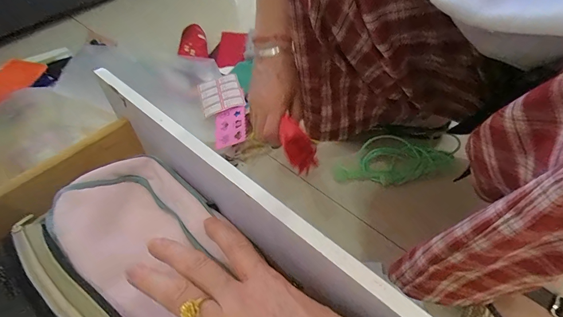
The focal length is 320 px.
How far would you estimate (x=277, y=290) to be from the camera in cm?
19.3

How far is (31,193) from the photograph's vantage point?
0.983 ft

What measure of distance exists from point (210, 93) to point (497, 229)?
0.584 metres

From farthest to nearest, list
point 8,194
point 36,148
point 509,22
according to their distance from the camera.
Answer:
point 36,148 > point 8,194 > point 509,22

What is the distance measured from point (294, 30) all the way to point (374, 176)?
11.54 inches

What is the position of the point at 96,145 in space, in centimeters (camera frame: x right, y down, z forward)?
(-19.2, -1.3, 33.2)

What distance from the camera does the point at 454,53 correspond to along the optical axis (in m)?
0.343

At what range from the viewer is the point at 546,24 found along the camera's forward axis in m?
0.151

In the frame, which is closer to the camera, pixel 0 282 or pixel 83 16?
pixel 0 282

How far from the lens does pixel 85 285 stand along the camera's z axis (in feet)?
0.767

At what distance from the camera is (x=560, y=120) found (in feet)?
0.570

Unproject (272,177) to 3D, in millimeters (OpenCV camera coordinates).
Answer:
(-16, 35, 587)

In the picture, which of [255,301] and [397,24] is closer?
[255,301]

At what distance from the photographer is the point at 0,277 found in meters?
0.257

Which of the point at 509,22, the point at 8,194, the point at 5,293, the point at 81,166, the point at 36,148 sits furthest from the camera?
the point at 36,148

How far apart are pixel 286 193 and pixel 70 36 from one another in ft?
2.836

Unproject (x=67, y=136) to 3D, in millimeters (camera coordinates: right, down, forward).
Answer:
(-329, -34, 491)

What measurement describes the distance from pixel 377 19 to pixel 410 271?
0.243 metres

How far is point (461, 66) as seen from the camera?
355 mm

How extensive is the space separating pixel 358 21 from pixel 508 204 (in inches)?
7.97

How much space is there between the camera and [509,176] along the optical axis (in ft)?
0.771

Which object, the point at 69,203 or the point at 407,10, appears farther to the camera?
the point at 407,10

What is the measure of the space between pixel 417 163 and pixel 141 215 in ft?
1.491
